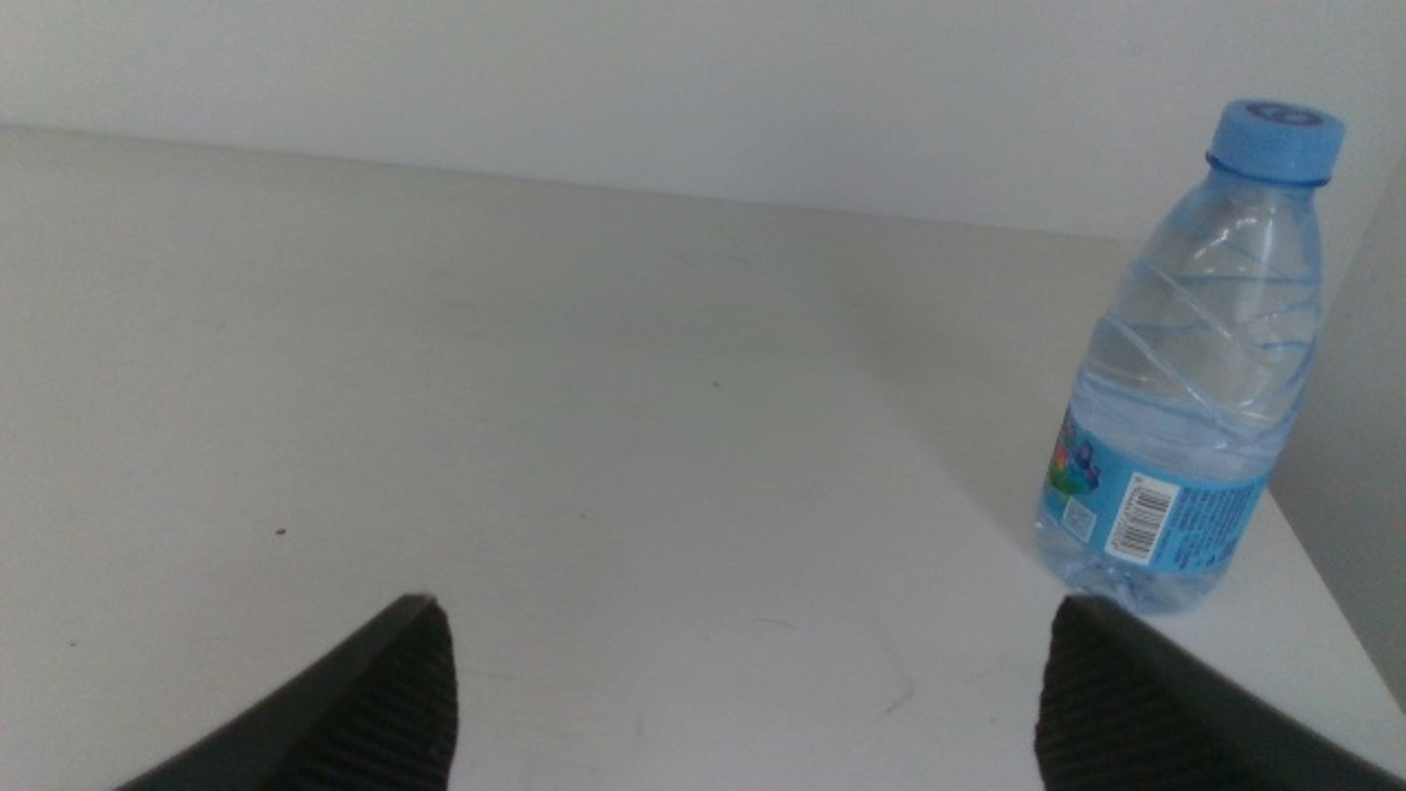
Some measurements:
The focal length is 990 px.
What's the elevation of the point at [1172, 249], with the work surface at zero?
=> It's 12.4 centimeters up.
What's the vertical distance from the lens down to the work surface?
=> The camera is at 24.0 centimeters.
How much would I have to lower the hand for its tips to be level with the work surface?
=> The drop is 14.9 centimeters.
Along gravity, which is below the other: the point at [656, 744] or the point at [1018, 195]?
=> The point at [656, 744] is lower.
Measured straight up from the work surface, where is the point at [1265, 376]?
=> It's 9.9 centimeters up.
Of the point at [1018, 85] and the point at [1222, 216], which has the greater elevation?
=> The point at [1222, 216] is higher.
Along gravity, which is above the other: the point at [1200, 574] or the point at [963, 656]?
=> It's the point at [1200, 574].
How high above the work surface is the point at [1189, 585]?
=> Its height is 2.0 centimeters.
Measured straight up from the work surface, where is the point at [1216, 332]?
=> It's 10.8 centimeters up.
